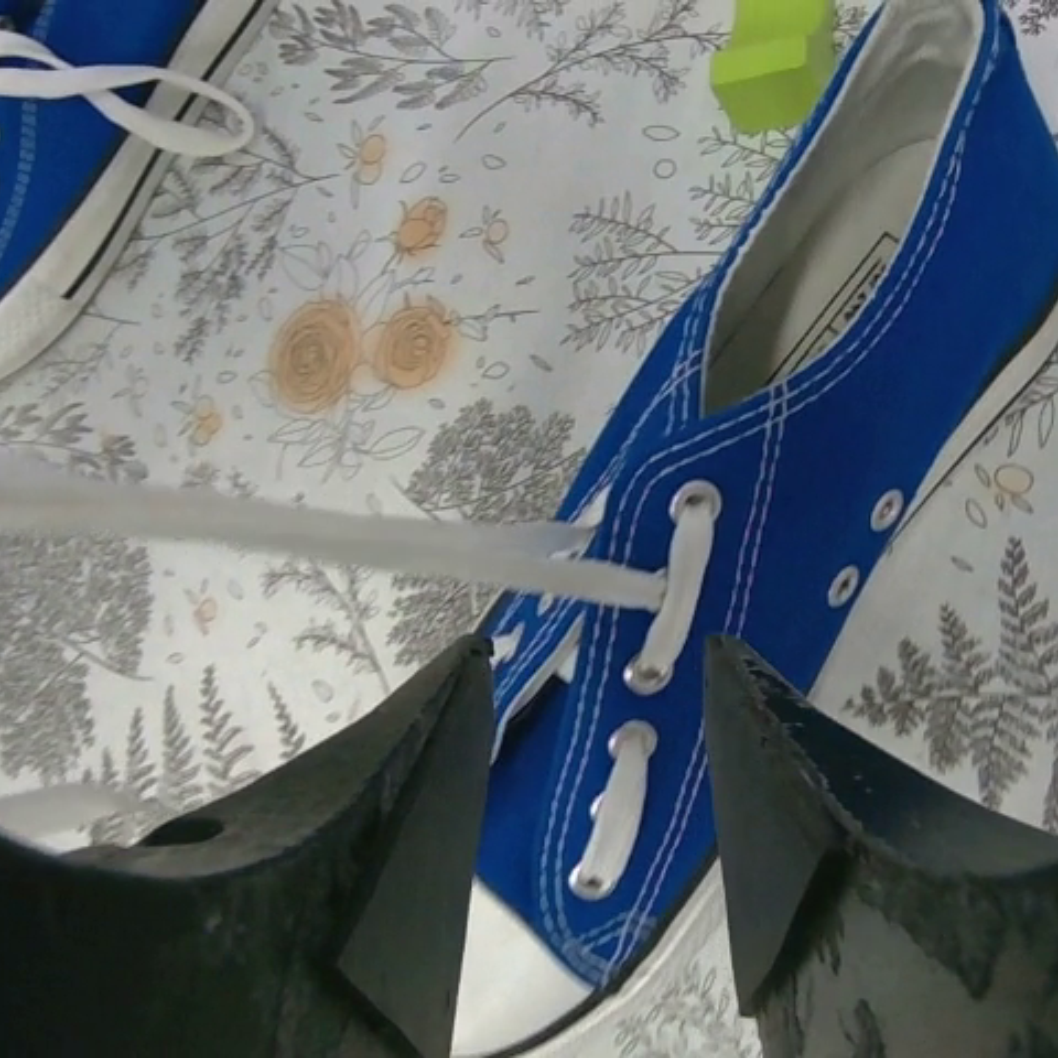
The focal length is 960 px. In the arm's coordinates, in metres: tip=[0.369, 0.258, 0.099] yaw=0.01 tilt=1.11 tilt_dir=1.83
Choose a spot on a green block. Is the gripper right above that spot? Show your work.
Green block: pixel (770, 56)
Going straight down, the gripper lands at: (679, 666)
Error right in the image ≈ 0.013 m
Error up in the image ≈ 0.147 m
Image right, in the arm's axes = (cos(yaw), sin(yaw)) = (cos(0.01), sin(0.01)) = (1.000, 0.010)
Image up, in the arm's axes = (-sin(yaw), cos(yaw)) = (-0.010, 1.000)
Move = error right · image right + error up · image up = 0.013 · (1.000, 0.010) + 0.147 · (-0.010, 1.000) = (0.012, 0.147) m
Target = tip + move = (0.369, 0.258) + (0.012, 0.147) = (0.381, 0.405) m
Length of the move = √(0.012² + 0.147²) = 0.147 m
Lined up (within 0.02 m)? 0.147 ≥ 0.02, so no
